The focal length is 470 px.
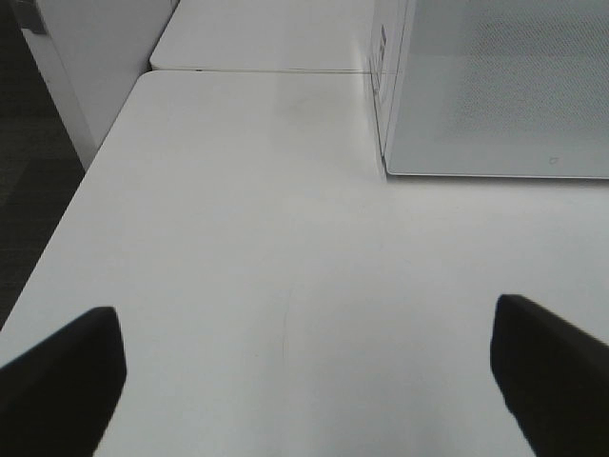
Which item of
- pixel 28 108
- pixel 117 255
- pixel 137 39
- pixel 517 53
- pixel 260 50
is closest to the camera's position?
pixel 517 53

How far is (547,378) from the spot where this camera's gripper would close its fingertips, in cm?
5.6

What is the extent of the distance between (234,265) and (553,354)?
0.383 metres

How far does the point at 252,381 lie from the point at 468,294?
20.9 centimetres

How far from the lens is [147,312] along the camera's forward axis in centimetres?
42.3

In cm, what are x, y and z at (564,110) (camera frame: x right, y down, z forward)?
(25.4, -9.4, 45.9)

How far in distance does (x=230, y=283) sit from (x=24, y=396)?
366mm

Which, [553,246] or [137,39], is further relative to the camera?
[137,39]

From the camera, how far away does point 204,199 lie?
0.522 metres

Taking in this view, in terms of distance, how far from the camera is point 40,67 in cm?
50.1

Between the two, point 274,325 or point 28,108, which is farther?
point 28,108

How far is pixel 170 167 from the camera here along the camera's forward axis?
0.561 metres

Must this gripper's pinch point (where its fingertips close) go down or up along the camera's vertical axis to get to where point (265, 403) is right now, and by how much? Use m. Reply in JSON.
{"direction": "down", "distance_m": 0.120}

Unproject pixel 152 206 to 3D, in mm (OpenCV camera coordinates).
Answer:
(-164, -2, 516)

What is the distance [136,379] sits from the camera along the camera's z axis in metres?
0.381

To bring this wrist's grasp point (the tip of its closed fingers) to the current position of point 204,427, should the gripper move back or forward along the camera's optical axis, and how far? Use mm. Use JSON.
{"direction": "forward", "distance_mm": 234}

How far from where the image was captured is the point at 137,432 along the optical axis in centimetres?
35.3

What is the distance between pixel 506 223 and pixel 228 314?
0.981 feet

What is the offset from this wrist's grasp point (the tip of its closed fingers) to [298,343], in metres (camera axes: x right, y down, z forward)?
(-0.004, 0.084, 0.281)

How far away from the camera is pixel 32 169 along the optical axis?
1.674m

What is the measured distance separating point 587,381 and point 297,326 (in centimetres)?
34.0

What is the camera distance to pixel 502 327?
4.52 inches

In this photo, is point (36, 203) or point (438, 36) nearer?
point (438, 36)

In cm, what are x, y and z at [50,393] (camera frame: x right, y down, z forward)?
(-4.7, 3.5, 8.9)

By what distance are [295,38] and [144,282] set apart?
0.503m

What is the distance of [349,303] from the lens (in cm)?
42.8

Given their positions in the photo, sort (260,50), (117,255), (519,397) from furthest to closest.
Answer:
(260,50) > (117,255) > (519,397)
